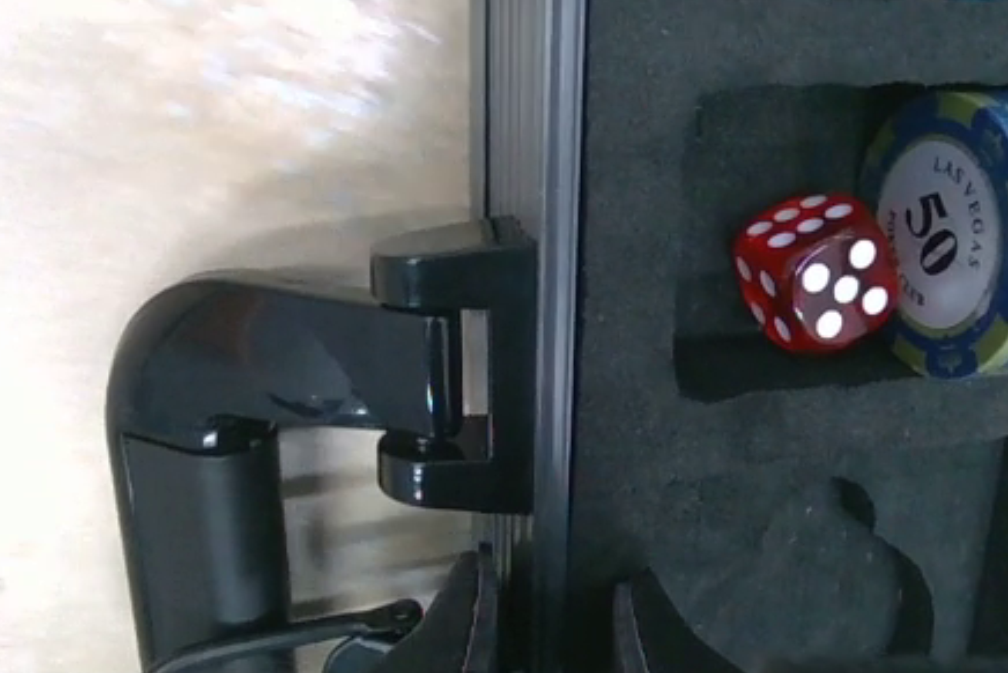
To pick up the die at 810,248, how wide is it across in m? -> roughly 0.021 meters
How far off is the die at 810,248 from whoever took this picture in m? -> roughly 0.135 meters
